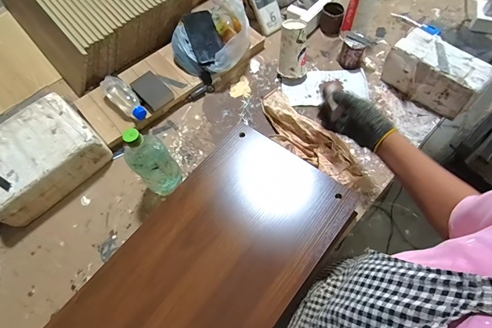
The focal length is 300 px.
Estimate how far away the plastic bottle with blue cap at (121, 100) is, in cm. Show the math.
Endpoints: (104, 78), (146, 117)
True span ~ 14.5 cm
Span in pixels = sqrt((146 - 104)**2 + (117 - 78)**2) = 57 px
Depth = focal length * true span / span in pixels = 300 * 14.5 / 57 = 76.3 cm
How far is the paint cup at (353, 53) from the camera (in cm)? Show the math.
Endpoints: (362, 34), (341, 67)
True span ~ 10.5 cm
Span in pixels = sqrt((362 - 341)**2 + (67 - 34)**2) = 39 px
Depth = focal length * true span / span in pixels = 300 * 10.5 / 39 = 80.8 cm
